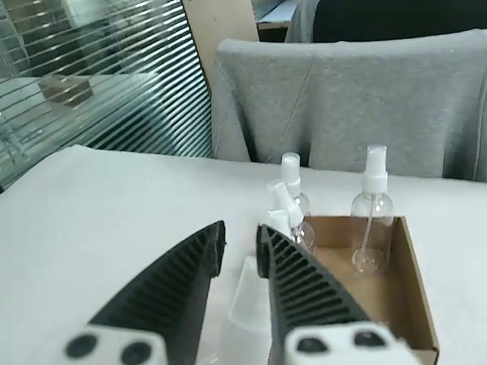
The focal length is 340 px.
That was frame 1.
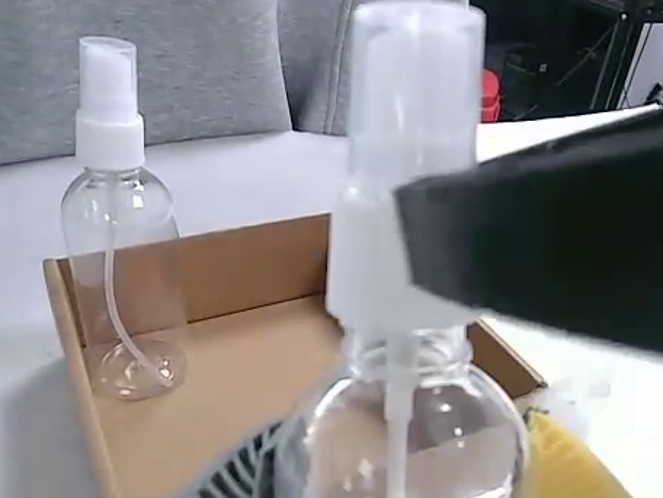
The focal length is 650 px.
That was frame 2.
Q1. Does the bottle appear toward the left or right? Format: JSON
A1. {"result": "left"}

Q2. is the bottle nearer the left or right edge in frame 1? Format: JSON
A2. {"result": "right"}

